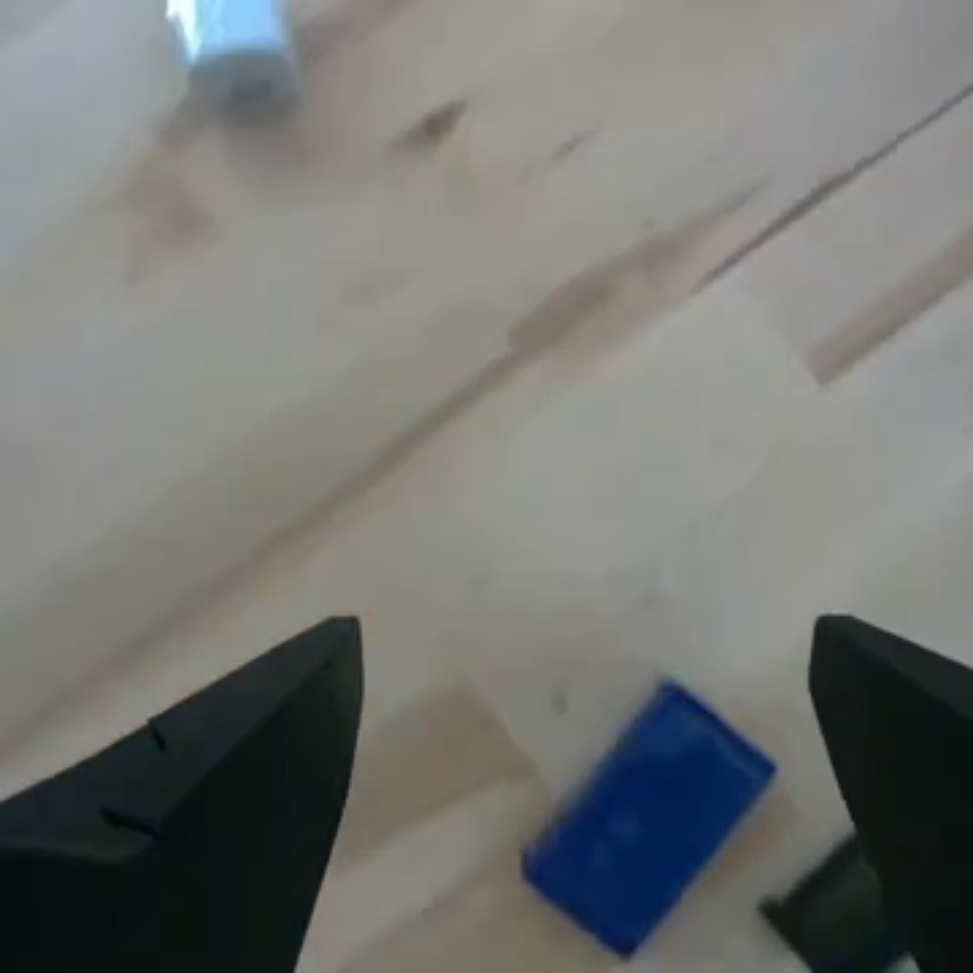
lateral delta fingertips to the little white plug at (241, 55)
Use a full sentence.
Measured left/right from the fingertips, the little white plug at (241, 55) sits 3.2 inches to the left.
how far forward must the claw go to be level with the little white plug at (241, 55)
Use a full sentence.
Ignoring sideways offset, the little white plug at (241, 55) is ahead of the fingertips along the gripper's pointing direction by 5.8 inches.
